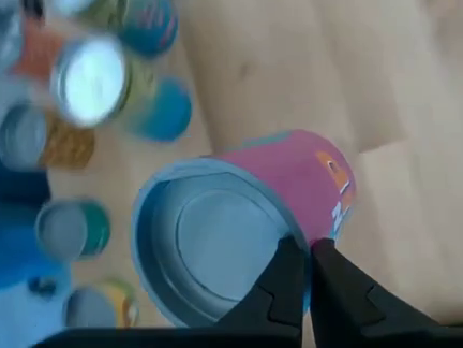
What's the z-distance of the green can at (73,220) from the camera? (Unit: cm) Its depth is about 35 cm.
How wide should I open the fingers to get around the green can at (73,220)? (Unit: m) Roughly 0.07 m.
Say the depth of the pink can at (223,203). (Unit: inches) That's 5 in.
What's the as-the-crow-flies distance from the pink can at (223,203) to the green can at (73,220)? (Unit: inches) My estimate is 12 in.
